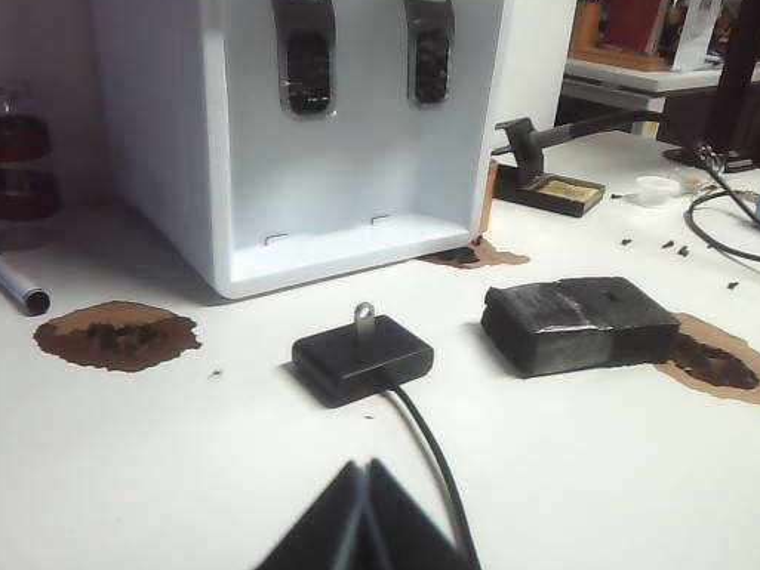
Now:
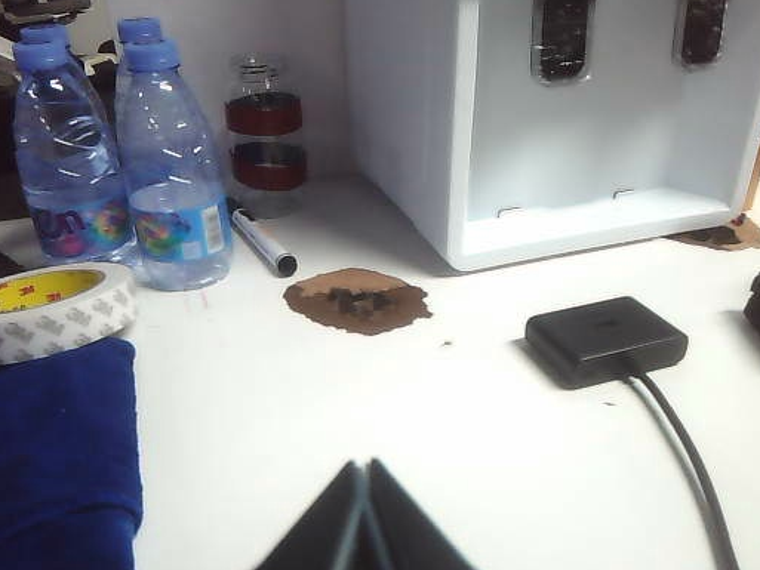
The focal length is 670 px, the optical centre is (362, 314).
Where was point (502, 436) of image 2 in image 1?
[270, 460]
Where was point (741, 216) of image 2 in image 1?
[479, 238]
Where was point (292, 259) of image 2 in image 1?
[43, 295]
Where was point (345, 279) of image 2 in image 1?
[107, 313]
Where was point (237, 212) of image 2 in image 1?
out of view
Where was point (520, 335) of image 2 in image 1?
[287, 358]
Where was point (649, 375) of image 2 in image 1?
[402, 386]
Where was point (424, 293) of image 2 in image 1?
[192, 324]
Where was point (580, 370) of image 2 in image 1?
[342, 388]
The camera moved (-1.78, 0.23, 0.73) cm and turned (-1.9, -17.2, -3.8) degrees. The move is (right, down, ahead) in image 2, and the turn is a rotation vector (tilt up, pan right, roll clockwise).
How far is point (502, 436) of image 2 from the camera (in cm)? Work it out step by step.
In image 1: (270, 460)
Lens distortion: small
Without the rotation = (270, 460) rotated by (1.9, 17.2, 3.8) degrees = (464, 437)
Shift in x = 464 - 502 = -38 px
Pixels from centre = 464 - 362 = 102 px
Depth = (focal length * move right - pixels from centre * move ahead) / shift = (670 * (-1.78) - 102 * 0.73) / (-38) = (-1192.6 - 74.46) / (-38) = -1267.06 / (-38) = 33.3 cm
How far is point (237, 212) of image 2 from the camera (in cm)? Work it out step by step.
In image 1: out of view, so can't triangulate
Depth: about 58.3 cm
